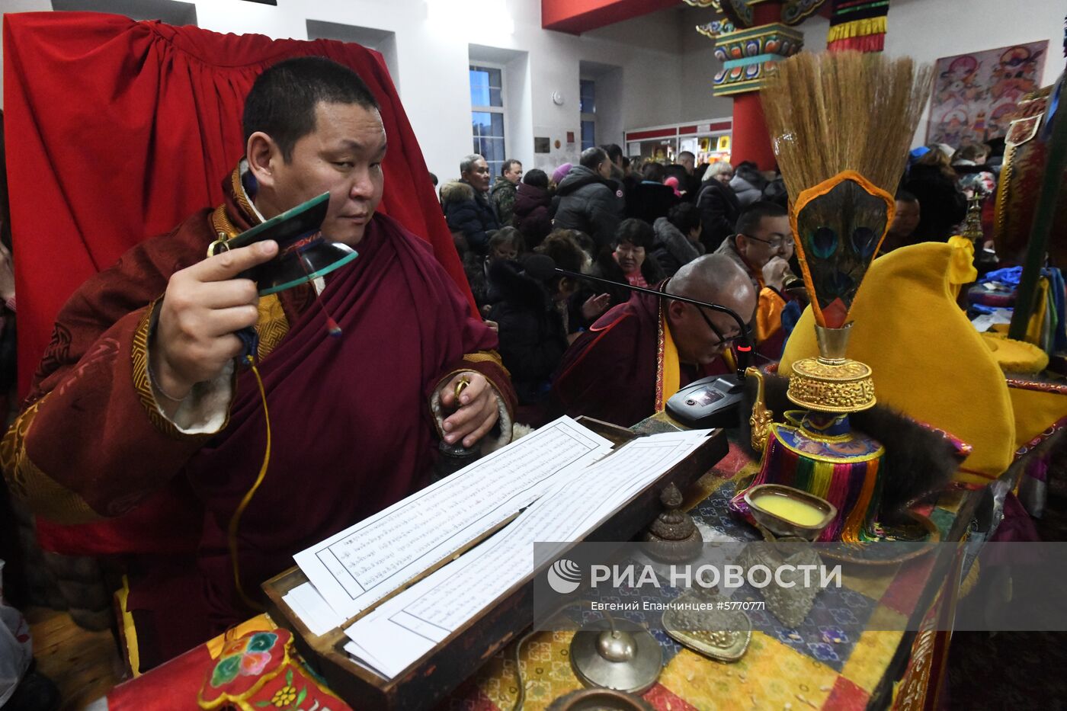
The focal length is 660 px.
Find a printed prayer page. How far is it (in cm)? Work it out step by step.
Location: (511, 555)
Opposite edges: (357, 658), (709, 430)
Size in pixels = sqrt((709 - 357)^2 + (658 - 430)^2) = 419 px
True size ≈ 35.3 cm
Distance = focal length * true size / size in pixels = 660 * 35.3 / 419 = 55.6 cm
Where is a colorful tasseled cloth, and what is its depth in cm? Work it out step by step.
Location: (825, 484)
Opposite edges: (764, 456), (877, 506)
Size in pixels = sqrt((877 - 764)^2 + (506 - 456)^2) = 124 px
True size ≈ 12.1 cm
Distance = focal length * true size / size in pixels = 660 * 12.1 / 124 = 64.4 cm
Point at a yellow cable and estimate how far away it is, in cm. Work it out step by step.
Location: (250, 495)
Opposite edges: (241, 598), (250, 357)
Size in pixels = sqrt((250 - 241)^2 + (598 - 357)^2) = 241 px
True size ≈ 27.2 cm
Distance = focal length * true size / size in pixels = 660 * 27.2 / 241 = 74.5 cm
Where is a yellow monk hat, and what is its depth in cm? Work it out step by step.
Location: (928, 353)
Opposite edges: (869, 270), (1010, 462)
Size in pixels = sqrt((1010 - 869)^2 + (462 - 270)^2) = 238 px
True size ≈ 27.6 cm
Distance = focal length * true size / size in pixels = 660 * 27.6 / 238 = 76.5 cm
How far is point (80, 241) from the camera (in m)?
0.930
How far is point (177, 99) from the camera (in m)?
1.023
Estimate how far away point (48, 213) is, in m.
0.915
